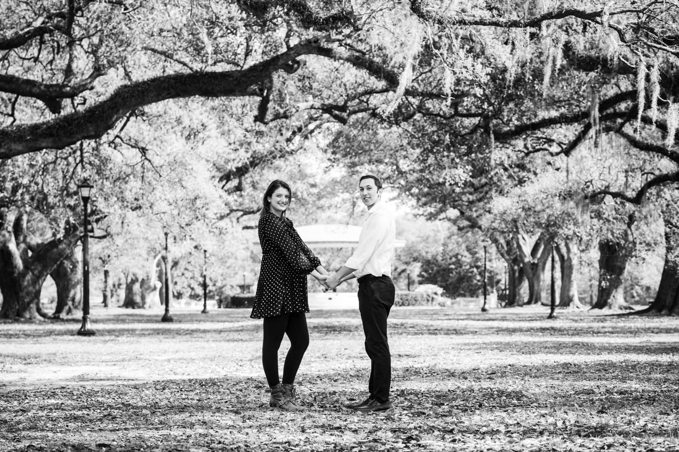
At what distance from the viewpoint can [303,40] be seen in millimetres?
13744

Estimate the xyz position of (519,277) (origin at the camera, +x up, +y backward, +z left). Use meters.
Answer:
(-2.95, -48.67, -10.20)

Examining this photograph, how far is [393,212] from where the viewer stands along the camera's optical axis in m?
7.39

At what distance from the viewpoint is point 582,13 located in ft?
38.4

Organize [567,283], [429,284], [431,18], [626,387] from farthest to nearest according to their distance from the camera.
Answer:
[429,284] → [567,283] → [431,18] → [626,387]

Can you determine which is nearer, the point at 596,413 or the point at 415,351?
the point at 596,413

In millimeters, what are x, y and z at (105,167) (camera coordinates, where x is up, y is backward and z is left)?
(1414, -20694, 5680)

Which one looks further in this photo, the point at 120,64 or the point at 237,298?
the point at 237,298

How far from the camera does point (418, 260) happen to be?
6808 cm

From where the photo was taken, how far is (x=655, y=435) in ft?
19.5

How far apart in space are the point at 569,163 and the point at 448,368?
46.6 feet

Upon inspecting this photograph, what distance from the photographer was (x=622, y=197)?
24.1 metres

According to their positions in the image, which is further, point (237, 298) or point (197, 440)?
point (237, 298)

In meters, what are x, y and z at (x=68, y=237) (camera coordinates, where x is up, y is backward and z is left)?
(-0.38, -28.34, 9.03)

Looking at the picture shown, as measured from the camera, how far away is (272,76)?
13.8m

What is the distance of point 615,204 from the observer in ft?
90.3

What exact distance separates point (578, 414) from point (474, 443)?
1603 millimetres

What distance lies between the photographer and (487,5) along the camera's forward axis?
1370 cm

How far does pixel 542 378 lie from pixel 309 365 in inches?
134

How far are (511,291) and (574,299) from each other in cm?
911

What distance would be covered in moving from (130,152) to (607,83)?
11934 millimetres

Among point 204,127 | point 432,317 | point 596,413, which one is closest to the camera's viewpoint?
point 596,413

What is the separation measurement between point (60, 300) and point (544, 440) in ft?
100
